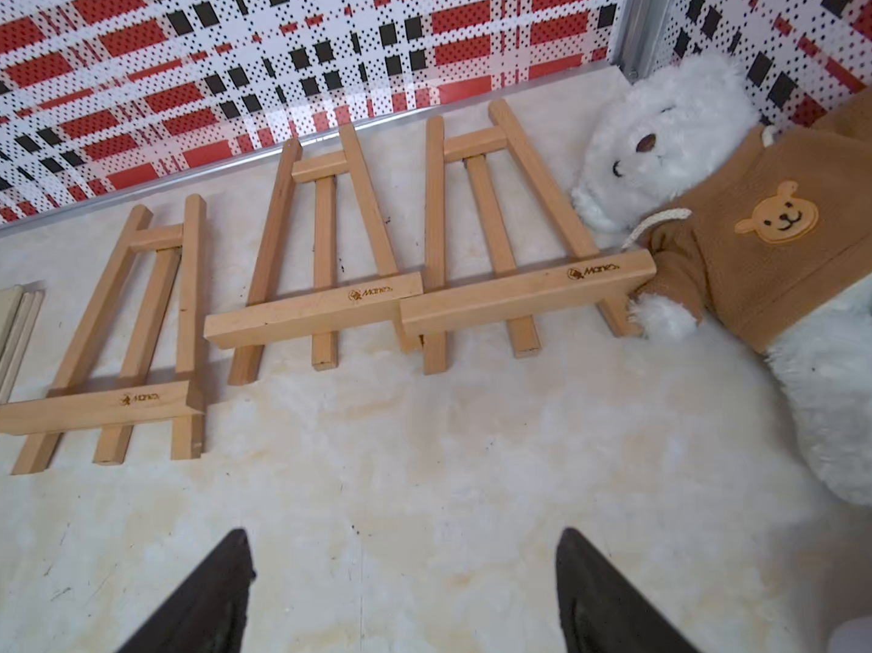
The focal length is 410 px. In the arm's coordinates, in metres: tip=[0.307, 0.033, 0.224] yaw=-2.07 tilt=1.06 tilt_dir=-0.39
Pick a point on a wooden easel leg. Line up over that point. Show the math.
Wooden easel leg: at (244, 366)
Going straight down, the gripper lands at: (454, 594)
Gap right in the image ≈ -0.173 m
Gap up in the image ≈ 0.159 m
Image right, in the arm's axes = (cos(yaw), sin(yaw)) = (cos(-2.07), sin(-2.07)) = (-0.479, -0.878)
Image up, in the arm's axes = (-sin(yaw), cos(yaw)) = (0.878, -0.479)
Move = gap right × image right + gap up × image up = -0.173 × (-0.479, -0.878) + 0.159 × (0.878, -0.479) = (0.222, 0.076) m
Goal = tip + move = (0.307, 0.033) + (0.222, 0.076) = (0.529, 0.109) m
Distance to move = √(0.222² + 0.076²) = 0.235 m
Lined up already (within 0.02 m)? 0.235 ≥ 0.02, so no
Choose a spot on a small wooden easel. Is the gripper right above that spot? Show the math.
Small wooden easel: at (131, 404)
Going straight down, the gripper lands at: (454, 594)
Gap right in the image ≈ -0.247 m
Gap up in the image ≈ 0.117 m
Image right, in the arm's axes = (cos(yaw), sin(yaw)) = (cos(-2.07), sin(-2.07)) = (-0.479, -0.878)
Image up, in the arm's axes = (-sin(yaw), cos(yaw)) = (0.878, -0.479)
Move = gap right × image right + gap up × image up = -0.247 × (-0.479, -0.878) + 0.117 × (0.878, -0.479) = (0.221, 0.161) m
Goal = tip + move = (0.307, 0.033) + (0.221, 0.161) = (0.528, 0.194) m
Distance to move = √(0.221² + 0.161²) = 0.273 m
Lined up (within 0.02 m)? 0.273 ≥ 0.02, so no
